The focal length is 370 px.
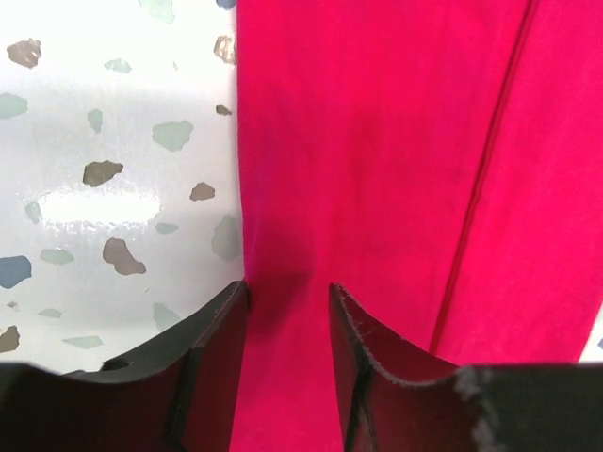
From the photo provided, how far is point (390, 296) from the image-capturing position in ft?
0.606

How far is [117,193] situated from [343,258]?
100 mm

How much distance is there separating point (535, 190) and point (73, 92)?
20.9cm

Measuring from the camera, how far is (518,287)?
20.2cm

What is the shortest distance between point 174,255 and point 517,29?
17.8 cm

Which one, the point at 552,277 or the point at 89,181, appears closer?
the point at 89,181

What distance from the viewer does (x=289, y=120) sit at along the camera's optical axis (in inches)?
5.85

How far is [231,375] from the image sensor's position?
110mm

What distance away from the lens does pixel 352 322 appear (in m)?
0.099

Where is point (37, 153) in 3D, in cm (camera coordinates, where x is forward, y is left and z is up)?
(13.2, 9.9, 2.8)

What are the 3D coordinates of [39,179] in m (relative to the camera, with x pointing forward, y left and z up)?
(0.135, 0.100, 0.019)

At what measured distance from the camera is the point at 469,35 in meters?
0.154

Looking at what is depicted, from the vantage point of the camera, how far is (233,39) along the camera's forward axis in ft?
0.448

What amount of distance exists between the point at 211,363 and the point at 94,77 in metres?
0.110

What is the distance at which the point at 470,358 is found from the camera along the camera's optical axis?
209 mm

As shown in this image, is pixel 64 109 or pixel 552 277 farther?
pixel 552 277

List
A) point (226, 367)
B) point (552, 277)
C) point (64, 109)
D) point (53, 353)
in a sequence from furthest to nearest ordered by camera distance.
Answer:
point (552, 277), point (53, 353), point (64, 109), point (226, 367)

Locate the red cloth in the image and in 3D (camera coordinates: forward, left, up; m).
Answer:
(377,140), at (0.158, -0.030, 0.038)
